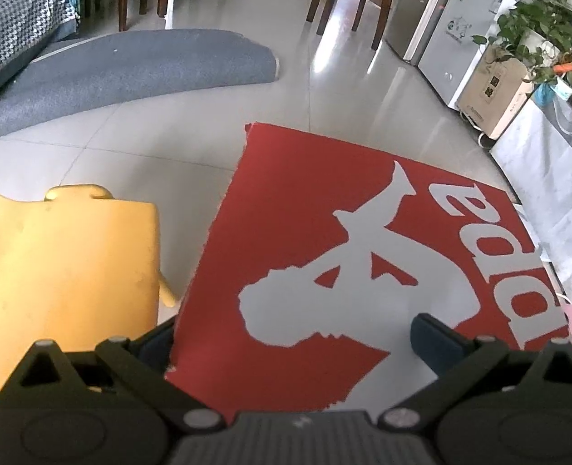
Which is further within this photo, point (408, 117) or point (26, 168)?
point (408, 117)

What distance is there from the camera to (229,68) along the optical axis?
3.296 ft

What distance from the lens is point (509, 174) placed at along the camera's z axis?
3.588ft

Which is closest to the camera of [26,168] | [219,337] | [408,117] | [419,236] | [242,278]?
[219,337]

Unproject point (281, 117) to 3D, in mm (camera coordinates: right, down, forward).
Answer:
(-17, -355, 1003)

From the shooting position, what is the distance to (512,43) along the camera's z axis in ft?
3.197

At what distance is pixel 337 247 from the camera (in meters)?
0.162

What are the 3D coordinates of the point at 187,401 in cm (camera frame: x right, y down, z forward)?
(-2.2, 3.6, 6.4)

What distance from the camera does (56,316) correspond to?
24.6 cm

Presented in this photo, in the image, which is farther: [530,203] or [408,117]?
[408,117]

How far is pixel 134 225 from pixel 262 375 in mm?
262

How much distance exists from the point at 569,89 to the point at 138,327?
1.428m

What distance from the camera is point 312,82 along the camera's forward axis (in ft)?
4.067

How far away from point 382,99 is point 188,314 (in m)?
1.387

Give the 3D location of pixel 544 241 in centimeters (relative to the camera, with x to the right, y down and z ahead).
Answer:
(86.4, 2.8, 89.1)

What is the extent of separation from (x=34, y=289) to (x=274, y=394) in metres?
0.279

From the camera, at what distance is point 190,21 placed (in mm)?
1523

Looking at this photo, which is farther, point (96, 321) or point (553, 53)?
point (553, 53)

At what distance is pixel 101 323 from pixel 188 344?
0.635 feet

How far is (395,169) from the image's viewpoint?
0.222 meters

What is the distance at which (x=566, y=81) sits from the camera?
33.18 inches

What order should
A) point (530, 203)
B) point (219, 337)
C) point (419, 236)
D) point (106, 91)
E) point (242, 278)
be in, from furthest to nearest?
point (530, 203) > point (106, 91) > point (419, 236) > point (242, 278) > point (219, 337)

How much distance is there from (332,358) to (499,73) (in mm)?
1451
